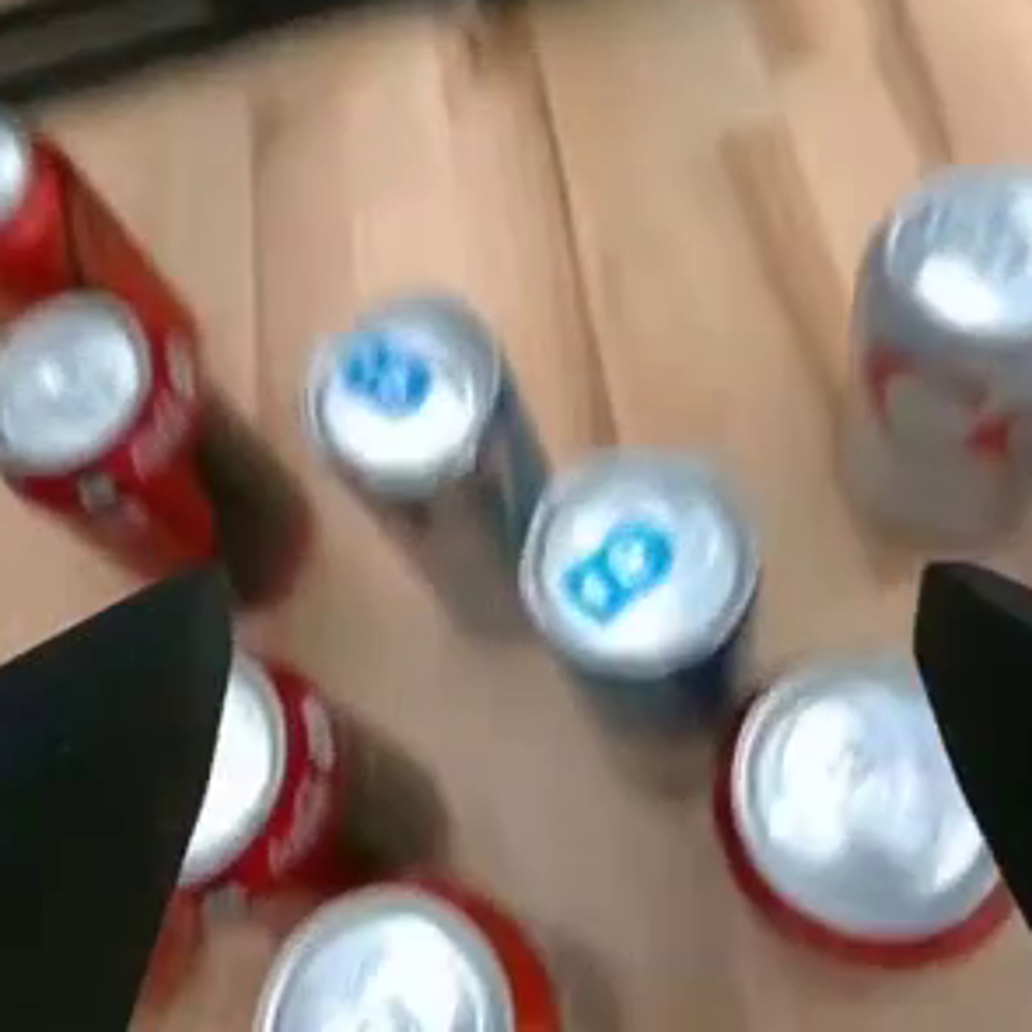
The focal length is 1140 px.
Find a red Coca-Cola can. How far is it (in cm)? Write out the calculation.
Location: (120, 442)
Opposite edges: (95, 539), (202, 375)
Apparent size = √((202 - 95)² + (539 - 375)²) = 196 px
Actual size ≈ 5.7 cm
Depth = focal length · actual size / apparent size = 1140 · 5.7 / 196 = 33.2 cm
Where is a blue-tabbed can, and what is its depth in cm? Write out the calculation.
Location: (641, 561)
Opposite edges: (522, 592), (753, 592)
Apparent size = 753 - 522 = 231 px
Actual size ≈ 4.9 cm
Depth = focal length · actual size / apparent size = 1140 · 4.9 / 231 = 24.2 cm
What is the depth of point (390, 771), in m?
0.372
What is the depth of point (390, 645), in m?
0.393
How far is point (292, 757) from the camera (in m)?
0.258
